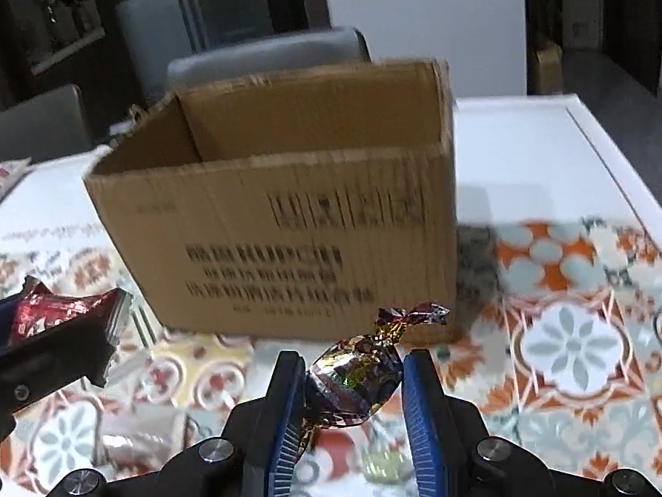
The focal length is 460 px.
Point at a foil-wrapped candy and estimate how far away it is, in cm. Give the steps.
Position in the image: (356, 373)
Opposite edges: (342, 341), (390, 396)
Span in the image = sqrt((390 - 342)**2 + (396 - 341)**2) = 73 px
Physical span ~ 1.9 cm
Depth = focal length * physical span / span in the image = 460 * 1.9 / 73 = 12.0 cm
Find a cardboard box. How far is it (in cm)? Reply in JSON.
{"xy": [286, 206], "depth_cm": 24.2}
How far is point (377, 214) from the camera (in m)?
0.235
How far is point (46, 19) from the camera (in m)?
2.244
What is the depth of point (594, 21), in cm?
282.2
